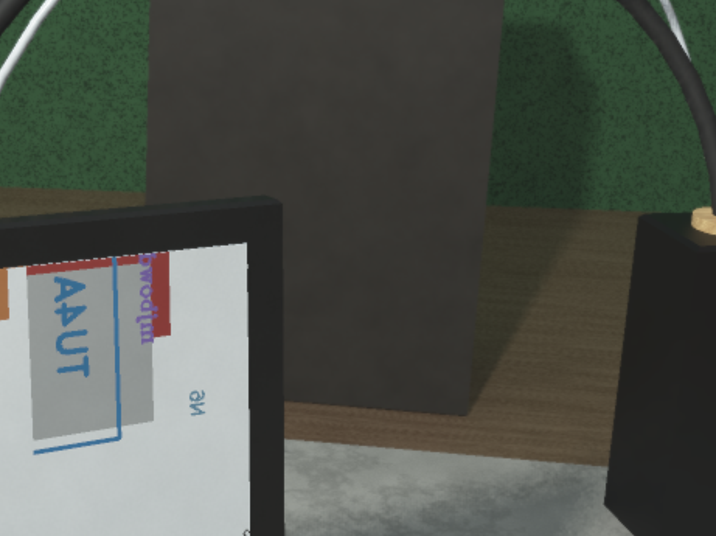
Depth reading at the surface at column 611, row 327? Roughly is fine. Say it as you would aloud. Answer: Two hundred eighty-six centimetres.
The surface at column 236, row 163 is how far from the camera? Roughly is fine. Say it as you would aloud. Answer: Two hundred thirty centimetres.
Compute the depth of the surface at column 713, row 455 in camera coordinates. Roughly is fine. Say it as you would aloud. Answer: Sixty-two centimetres.
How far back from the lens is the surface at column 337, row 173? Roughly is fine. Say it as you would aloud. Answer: Two hundred twenty-nine centimetres.
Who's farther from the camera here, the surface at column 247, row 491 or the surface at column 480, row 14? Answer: The surface at column 480, row 14.
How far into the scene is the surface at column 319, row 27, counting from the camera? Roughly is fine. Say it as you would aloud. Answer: Two hundred twenty-three centimetres.
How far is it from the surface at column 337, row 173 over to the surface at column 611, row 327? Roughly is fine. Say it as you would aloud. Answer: Eighty-one centimetres.
